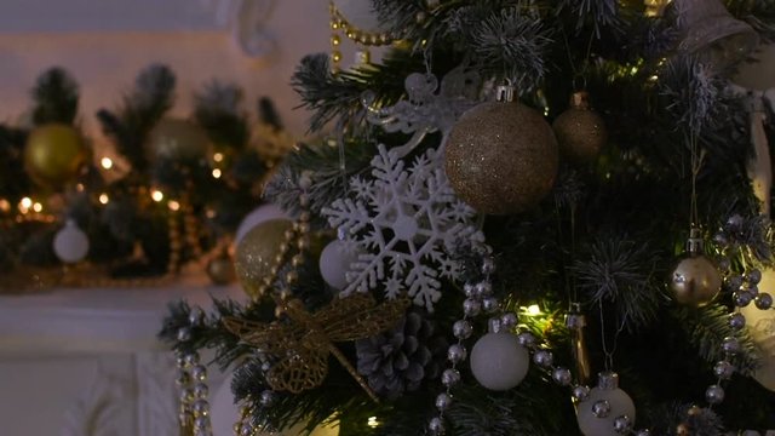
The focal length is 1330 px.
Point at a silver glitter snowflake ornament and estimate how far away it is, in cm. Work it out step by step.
Location: (402, 227)
Edge pixels: (394, 149), (414, 303)
Size in the image = √((414 − 394)² + (303 − 149)²) = 155 px
True size ≈ 11.2 cm
Depth = focal length × true size / size in the image = 1330 × 11.2 / 155 = 96.1 cm
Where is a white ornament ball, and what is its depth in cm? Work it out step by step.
Location: (499, 361)
Edge pixels: (477, 340), (521, 380)
Size in the image = √((521 − 477)² + (380 − 340)²) = 59 px
True size ≈ 3.9 cm
Depth = focal length × true size / size in the image = 1330 × 3.9 / 59 = 87.9 cm
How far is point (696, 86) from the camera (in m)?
0.88
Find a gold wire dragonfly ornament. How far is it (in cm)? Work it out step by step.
Location: (315, 337)
Edge pixels: (259, 351), (405, 310)
Size in the image = √((405 − 259)² + (351 − 310)²) = 152 px
True size ≈ 10.6 cm
Depth = focal length × true size / size in the image = 1330 × 10.6 / 152 = 92.8 cm
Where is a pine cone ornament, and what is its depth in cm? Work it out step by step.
Location: (401, 356)
Edge pixels: (366, 377), (441, 336)
Size in the image = √((441 − 366)² + (377 − 336)²) = 85 px
True size ≈ 6.0 cm
Depth = focal length × true size / size in the image = 1330 × 6.0 / 85 = 93.9 cm
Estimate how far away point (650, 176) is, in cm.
99.7
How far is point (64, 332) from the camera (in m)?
1.39
